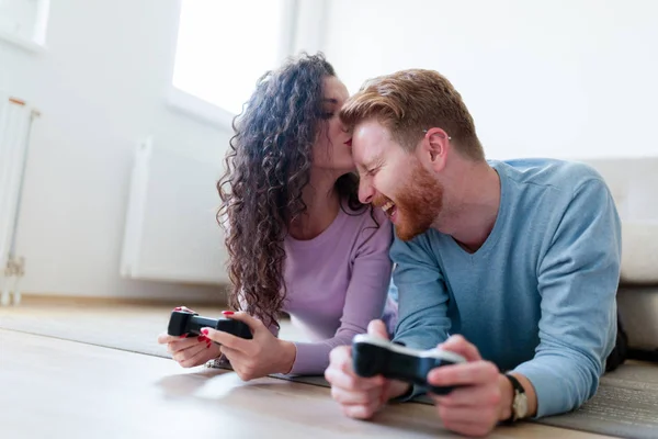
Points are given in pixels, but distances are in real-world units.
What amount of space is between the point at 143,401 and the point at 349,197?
589mm

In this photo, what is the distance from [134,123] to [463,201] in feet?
6.48

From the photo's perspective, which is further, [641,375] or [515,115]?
[515,115]

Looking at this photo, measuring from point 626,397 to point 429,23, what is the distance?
2.85 m

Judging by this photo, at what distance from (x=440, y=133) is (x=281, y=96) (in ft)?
1.05

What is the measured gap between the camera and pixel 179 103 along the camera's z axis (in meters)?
2.79

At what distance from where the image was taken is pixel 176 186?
2.67m

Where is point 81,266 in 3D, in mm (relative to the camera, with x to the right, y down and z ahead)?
(-1021, 192, 2414)

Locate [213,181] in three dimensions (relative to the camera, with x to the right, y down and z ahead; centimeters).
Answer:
(-58, -19, 293)

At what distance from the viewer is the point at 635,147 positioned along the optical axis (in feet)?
9.62

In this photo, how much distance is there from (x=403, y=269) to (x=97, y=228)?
179cm

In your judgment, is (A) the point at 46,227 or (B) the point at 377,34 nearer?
(A) the point at 46,227

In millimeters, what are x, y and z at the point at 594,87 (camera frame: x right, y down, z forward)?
(1381, -686, 3035)

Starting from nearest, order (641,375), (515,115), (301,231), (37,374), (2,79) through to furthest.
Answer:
(37,374), (301,231), (641,375), (2,79), (515,115)

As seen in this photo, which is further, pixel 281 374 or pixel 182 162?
pixel 182 162

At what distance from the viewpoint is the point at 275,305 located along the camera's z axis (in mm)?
1094

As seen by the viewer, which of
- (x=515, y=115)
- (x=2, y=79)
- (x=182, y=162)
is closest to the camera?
(x=2, y=79)

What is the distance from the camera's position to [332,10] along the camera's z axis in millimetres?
3809

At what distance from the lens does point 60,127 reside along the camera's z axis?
2.29 meters

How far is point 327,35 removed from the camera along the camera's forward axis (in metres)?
3.81

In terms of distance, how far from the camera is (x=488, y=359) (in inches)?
44.6

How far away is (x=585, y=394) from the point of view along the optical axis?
82 cm

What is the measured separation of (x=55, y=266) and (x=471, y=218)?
6.12 ft
